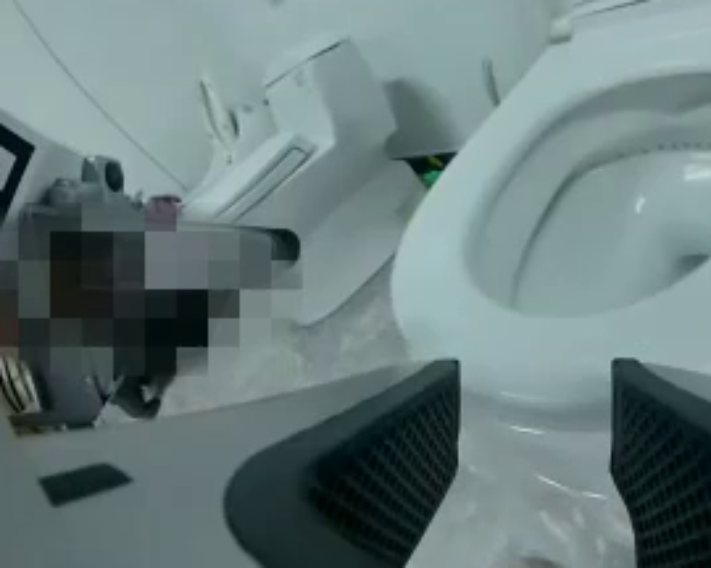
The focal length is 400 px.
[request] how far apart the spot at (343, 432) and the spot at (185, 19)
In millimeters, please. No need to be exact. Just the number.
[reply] 2686
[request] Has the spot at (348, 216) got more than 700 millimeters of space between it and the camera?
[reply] Yes
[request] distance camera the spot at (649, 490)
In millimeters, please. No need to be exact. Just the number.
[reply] 74
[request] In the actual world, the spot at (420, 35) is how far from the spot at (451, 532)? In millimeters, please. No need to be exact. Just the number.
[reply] 1158
